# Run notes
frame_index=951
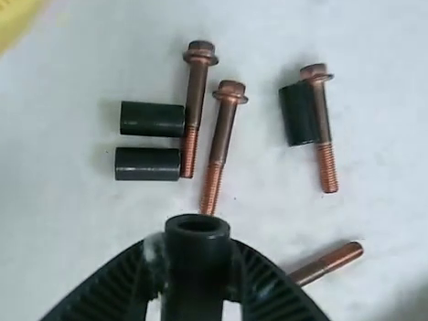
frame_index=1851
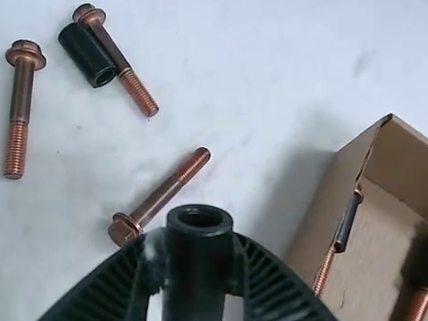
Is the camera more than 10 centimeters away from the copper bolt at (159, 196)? yes
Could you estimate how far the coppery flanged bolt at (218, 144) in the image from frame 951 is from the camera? Roughly 22.6 centimeters from the viewpoint.
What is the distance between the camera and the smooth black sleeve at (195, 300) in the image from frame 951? About 11.4 centimeters from the camera.
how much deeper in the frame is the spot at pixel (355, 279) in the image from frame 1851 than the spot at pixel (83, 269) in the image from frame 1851 Roughly 4.8 centimeters farther from the camera.
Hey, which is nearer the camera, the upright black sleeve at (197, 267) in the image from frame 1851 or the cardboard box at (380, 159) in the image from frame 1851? Closer: the upright black sleeve
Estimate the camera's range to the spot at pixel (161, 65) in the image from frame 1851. The depth is 27.0 centimeters.
